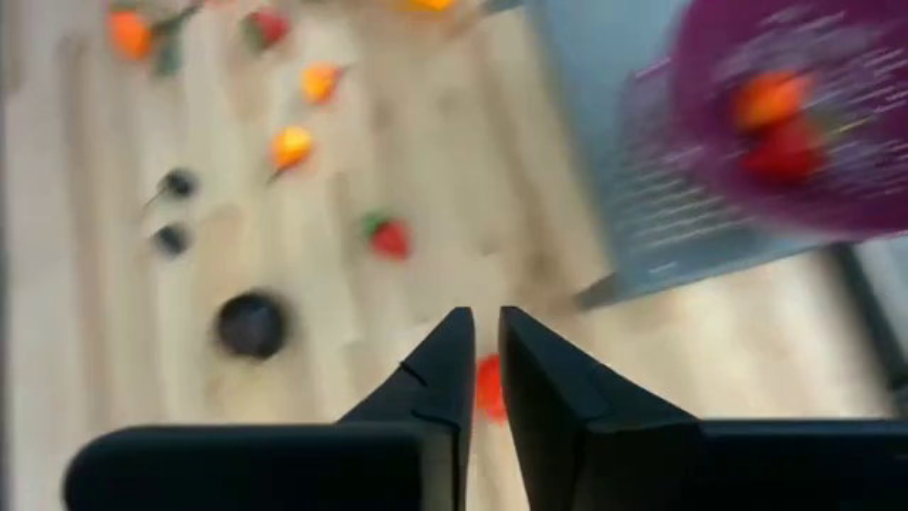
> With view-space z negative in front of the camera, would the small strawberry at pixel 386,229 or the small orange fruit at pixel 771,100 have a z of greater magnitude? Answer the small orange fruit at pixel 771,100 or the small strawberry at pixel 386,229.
The small strawberry.
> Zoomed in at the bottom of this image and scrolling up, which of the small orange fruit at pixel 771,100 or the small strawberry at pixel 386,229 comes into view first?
The small strawberry.
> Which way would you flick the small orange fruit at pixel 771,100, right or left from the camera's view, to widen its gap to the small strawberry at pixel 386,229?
Right.
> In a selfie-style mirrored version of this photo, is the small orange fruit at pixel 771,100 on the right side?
No.
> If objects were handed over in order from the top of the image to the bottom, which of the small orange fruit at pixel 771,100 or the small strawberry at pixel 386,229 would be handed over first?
The small orange fruit.
